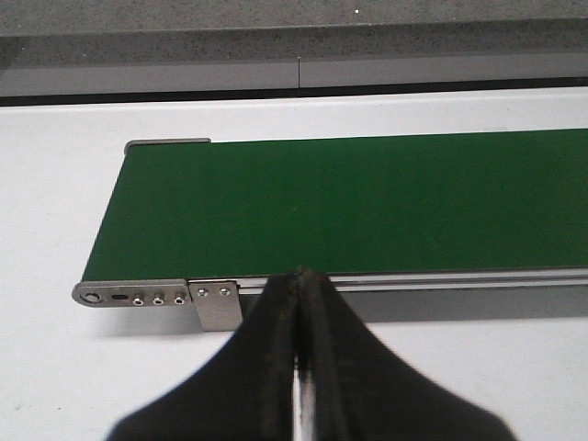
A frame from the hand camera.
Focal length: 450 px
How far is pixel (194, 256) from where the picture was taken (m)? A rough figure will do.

Close to 0.33 m.

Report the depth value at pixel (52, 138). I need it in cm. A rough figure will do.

Roughly 53 cm.

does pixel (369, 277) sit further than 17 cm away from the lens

Yes

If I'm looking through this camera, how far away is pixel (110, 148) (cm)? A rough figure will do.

It's about 52 cm away.

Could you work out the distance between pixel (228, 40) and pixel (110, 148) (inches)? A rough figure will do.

My estimate is 7 in.

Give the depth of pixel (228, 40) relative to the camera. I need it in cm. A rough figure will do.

Somewhere near 52 cm.

